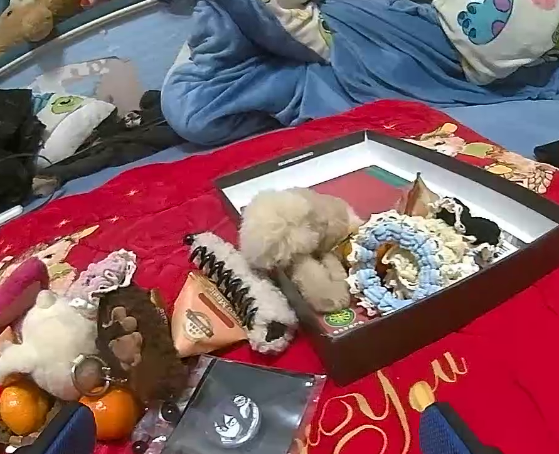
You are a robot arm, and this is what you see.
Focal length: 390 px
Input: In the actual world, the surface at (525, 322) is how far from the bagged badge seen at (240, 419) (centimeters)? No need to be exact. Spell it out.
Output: eighteen centimetres
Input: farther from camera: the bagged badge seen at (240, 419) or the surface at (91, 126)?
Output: the surface at (91, 126)
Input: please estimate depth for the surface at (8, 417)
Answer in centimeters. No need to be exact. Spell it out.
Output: eighteen centimetres
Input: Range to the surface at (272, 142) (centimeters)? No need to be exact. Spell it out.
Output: sixty-six centimetres
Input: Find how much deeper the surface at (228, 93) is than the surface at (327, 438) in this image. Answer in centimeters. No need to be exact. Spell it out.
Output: sixty-four centimetres
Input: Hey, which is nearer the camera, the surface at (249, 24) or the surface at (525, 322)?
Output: the surface at (525, 322)
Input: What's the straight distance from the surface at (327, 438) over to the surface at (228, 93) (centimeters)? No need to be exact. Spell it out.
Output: seventy-six centimetres
